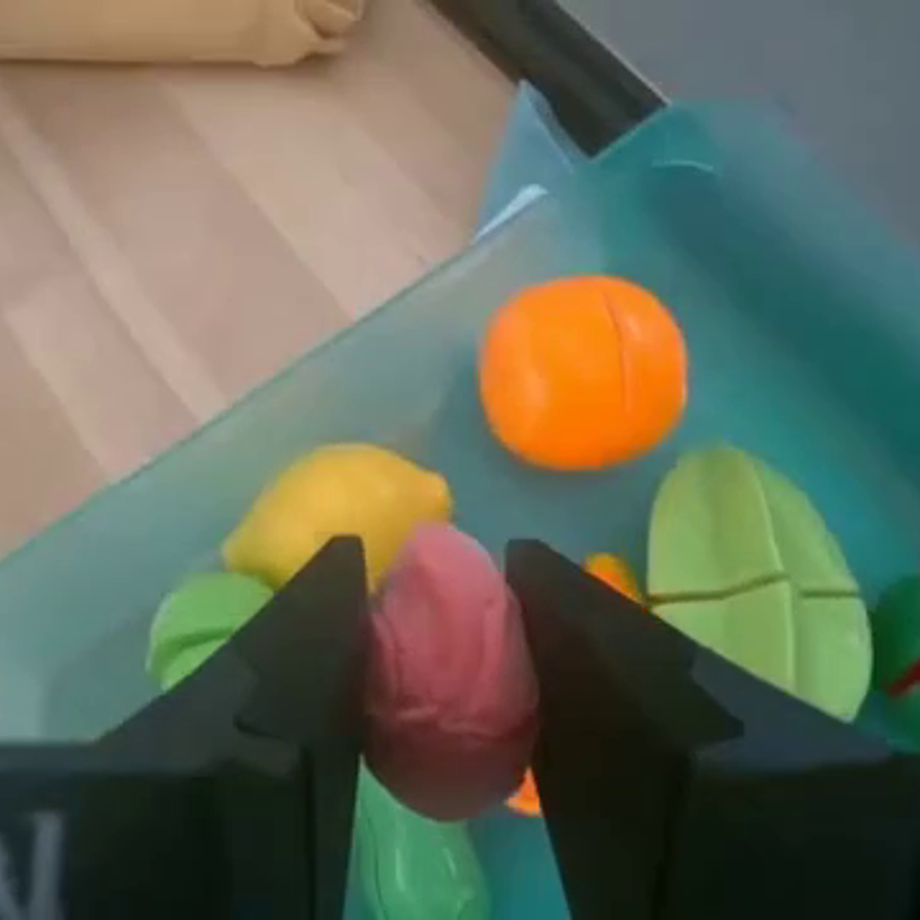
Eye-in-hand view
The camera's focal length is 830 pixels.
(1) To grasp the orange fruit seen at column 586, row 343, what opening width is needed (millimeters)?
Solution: 52 millimeters
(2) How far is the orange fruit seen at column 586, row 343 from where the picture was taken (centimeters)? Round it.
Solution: 21 centimeters
